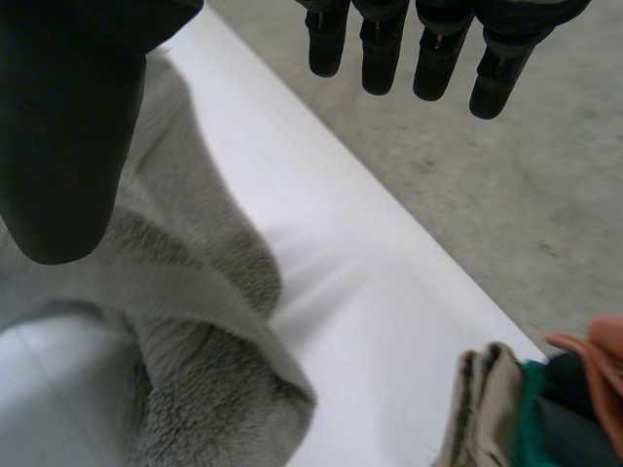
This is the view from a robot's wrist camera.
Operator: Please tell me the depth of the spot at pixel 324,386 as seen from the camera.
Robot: 263mm
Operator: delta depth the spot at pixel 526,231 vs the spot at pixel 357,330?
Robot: 246mm
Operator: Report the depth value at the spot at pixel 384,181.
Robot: 635mm
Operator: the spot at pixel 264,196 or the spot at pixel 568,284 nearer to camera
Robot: The spot at pixel 264,196
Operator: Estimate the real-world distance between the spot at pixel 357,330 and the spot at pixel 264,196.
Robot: 166mm
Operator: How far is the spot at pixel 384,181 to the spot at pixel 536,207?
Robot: 227mm
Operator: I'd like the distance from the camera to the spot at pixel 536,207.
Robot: 558mm
